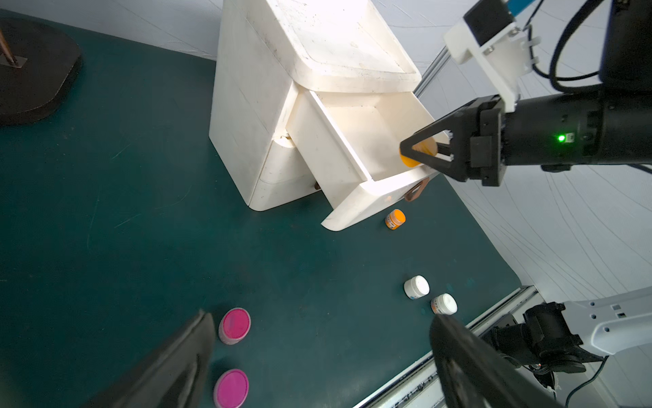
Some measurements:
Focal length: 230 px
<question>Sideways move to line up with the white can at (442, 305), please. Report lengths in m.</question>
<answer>right: 0.224 meters</answer>
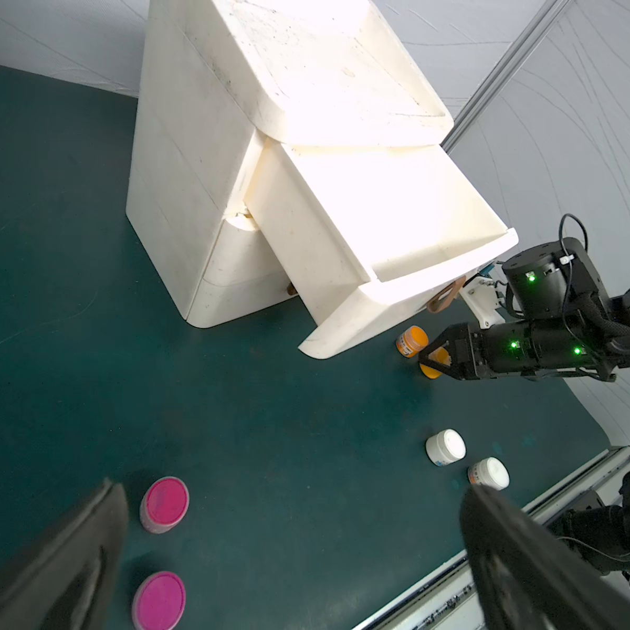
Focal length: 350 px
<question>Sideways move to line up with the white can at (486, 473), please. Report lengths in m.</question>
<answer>right: 0.232 meters</answer>
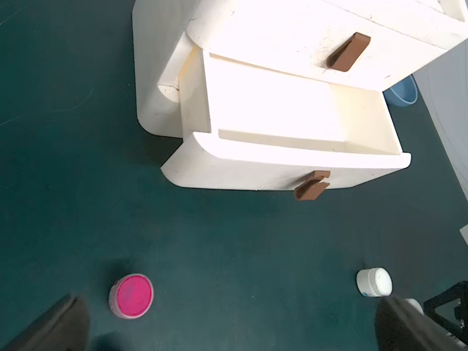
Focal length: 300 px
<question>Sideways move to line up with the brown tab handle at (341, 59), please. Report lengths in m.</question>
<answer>right: 0.094 meters</answer>
